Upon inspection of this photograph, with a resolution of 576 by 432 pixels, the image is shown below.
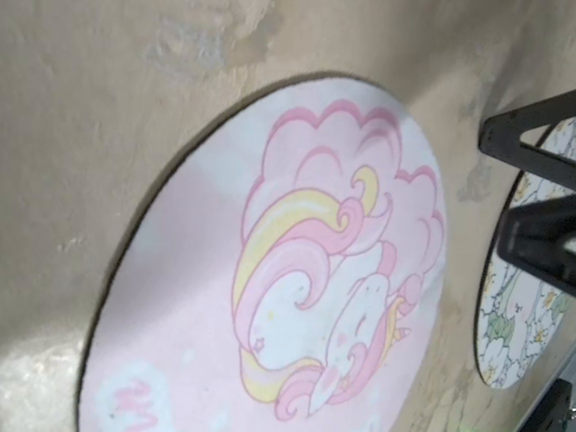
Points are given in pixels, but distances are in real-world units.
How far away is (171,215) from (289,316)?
0.202 ft

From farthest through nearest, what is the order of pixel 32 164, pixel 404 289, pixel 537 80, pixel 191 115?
1. pixel 537 80
2. pixel 404 289
3. pixel 191 115
4. pixel 32 164

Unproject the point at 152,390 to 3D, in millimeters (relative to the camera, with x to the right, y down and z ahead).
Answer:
(-39, 47, 114)

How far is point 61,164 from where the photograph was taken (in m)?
0.09

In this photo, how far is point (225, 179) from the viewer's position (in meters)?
0.12

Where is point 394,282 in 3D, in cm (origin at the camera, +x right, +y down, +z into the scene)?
(4.4, 2.7, 19.4)

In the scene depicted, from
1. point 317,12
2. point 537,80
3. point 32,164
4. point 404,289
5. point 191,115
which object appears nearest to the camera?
point 32,164

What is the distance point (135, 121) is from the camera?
9.6 centimetres

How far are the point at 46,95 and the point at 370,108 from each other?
10.9 centimetres

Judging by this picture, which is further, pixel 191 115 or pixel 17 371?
pixel 191 115

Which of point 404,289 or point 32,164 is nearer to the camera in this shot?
point 32,164

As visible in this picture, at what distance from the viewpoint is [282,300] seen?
146 mm

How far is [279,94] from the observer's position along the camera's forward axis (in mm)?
126

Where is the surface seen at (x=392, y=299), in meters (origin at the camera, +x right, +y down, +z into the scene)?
(0.043, 0.034, 0.196)

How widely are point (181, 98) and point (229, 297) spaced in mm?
57

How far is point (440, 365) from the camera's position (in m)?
0.25

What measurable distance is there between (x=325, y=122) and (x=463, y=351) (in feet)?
0.60

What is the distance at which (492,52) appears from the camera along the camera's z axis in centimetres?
20.8

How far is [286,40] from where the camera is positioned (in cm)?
12.4

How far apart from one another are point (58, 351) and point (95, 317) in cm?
1.1

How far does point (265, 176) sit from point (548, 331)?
32.2cm

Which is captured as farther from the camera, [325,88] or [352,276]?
[352,276]

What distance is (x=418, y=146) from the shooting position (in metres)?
0.18
